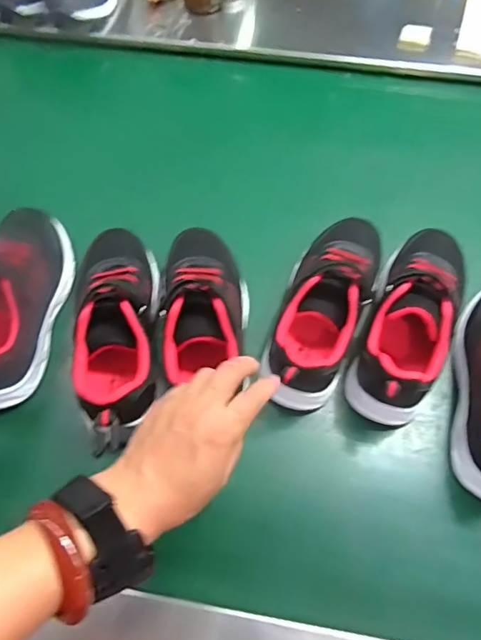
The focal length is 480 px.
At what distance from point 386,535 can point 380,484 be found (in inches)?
1.74

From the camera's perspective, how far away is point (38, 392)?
1.669ft

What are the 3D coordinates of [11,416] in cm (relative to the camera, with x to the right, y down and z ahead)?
(-23.8, 10.1, 49.9)

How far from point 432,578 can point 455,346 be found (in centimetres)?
23.3

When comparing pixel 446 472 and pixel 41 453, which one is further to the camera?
pixel 41 453

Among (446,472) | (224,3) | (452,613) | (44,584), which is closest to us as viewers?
(44,584)

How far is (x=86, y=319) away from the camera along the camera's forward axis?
0.453m

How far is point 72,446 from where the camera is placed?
53.0cm

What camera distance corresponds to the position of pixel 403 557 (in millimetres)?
431

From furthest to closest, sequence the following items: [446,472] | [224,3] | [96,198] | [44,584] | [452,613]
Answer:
[96,198] → [224,3] → [446,472] → [452,613] → [44,584]

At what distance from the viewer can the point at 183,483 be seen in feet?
0.978

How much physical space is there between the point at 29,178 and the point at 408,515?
89.9 centimetres

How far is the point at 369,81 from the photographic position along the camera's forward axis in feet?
2.811

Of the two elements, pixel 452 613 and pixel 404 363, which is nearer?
pixel 452 613

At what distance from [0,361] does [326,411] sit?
323 mm

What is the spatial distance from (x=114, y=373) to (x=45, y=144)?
656mm

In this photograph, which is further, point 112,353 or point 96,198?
point 96,198

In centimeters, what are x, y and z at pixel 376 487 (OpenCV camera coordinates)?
(12.9, 16.0, 45.6)

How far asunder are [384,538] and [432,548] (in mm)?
41

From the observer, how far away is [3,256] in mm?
492

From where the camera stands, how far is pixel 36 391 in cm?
50.8

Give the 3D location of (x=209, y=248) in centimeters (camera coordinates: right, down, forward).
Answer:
(-3.5, -8.1, 54.0)

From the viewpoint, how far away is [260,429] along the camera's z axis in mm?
480
